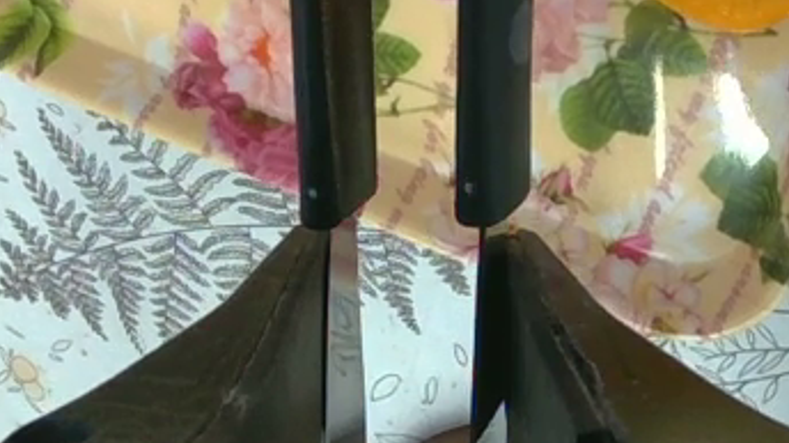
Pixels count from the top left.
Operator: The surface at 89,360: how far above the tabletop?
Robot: 0.000 m
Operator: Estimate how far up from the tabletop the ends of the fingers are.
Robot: 0.077 m
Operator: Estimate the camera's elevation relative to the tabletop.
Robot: 0.199 m
